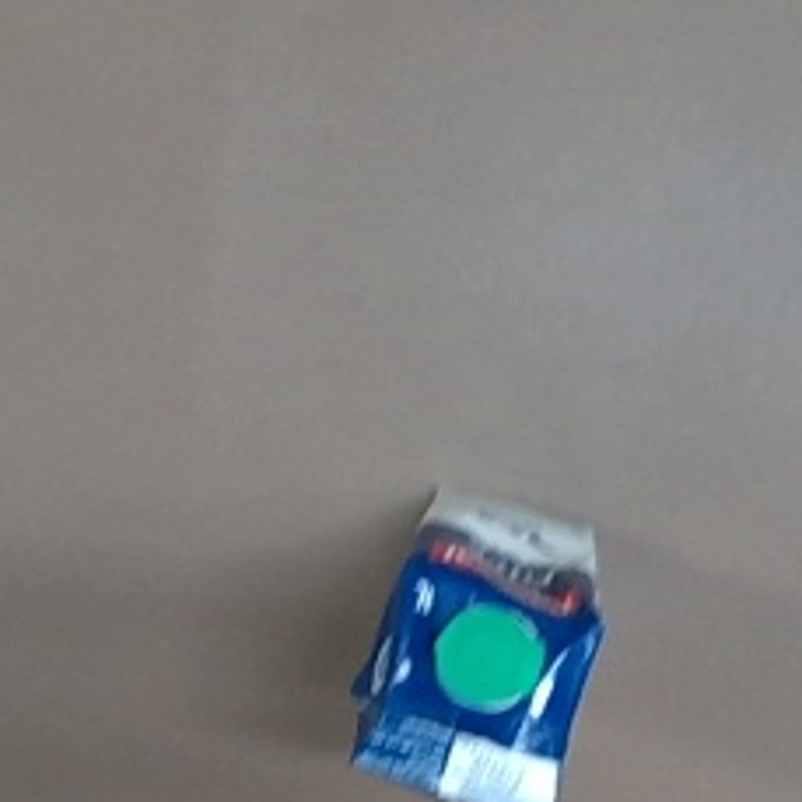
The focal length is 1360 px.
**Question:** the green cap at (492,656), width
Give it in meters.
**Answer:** It measures about 0.037 meters.

